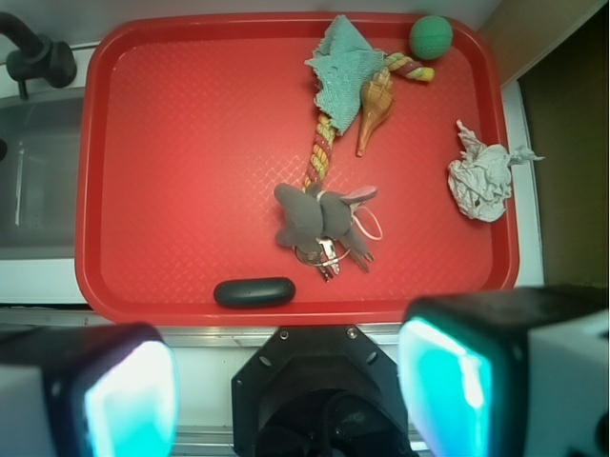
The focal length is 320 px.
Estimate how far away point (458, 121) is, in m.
0.30
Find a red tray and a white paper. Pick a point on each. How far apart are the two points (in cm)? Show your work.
Red tray: pixel (182, 190), depth ≈ 30.2 cm
White paper: pixel (483, 177), depth ≈ 27.5 cm
Offset across the image ≈ 27.8 cm
Depth offset = 30.2 - 27.5 = 2.7 cm
Total distance = √(offset across the image² + depth offset²) = √(27.8² + 2.7²) = 27.9 cm
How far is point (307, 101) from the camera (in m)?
0.31
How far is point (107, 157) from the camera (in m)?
0.30
